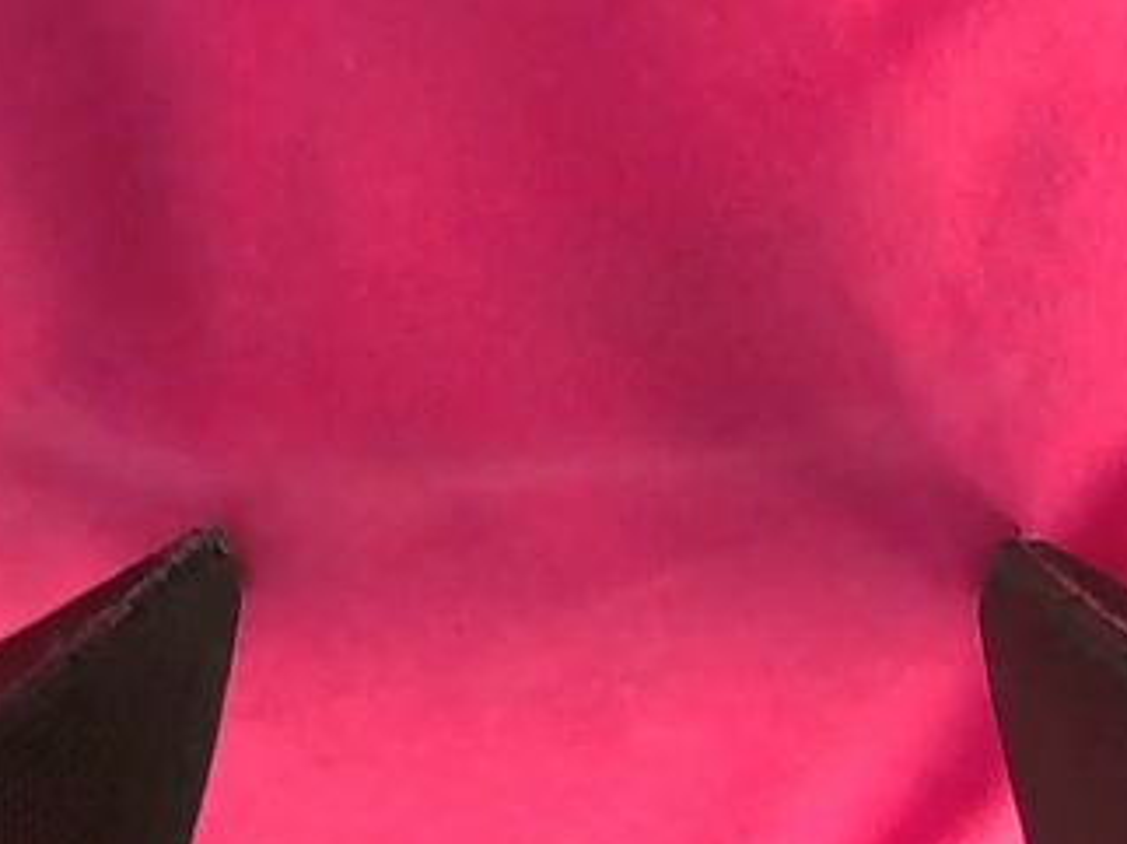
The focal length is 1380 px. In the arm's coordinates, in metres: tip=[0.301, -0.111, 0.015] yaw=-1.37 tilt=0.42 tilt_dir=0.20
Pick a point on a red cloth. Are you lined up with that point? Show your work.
Red cloth: at (614, 96)
Where the gripper would land: (620, 546)
Offset right in the picture ≈ 0.000 m
Offset up in the picture ≈ 0.050 m
Picture right, in the arm's axes = (cos(yaw), sin(yaw)) = (cos(-1.37), sin(-1.37)) = (0.199, -0.980)
Picture up, in the arm's axes = (-sin(yaw), cos(yaw)) = (0.980, 0.199)
Move = offset right × picture right + offset up × picture up = 0.000 × (0.199, -0.980) + 0.050 × (0.980, 0.199) = (0.049, 0.010) m
Goal = tip + move = (0.301, -0.111) + (0.049, 0.010) = (0.350, -0.101) m
Distance to move = √(0.049² + 0.010²) = 0.050 m
Lined up (within 0.02 m)? 0.050 ≥ 0.02, so no
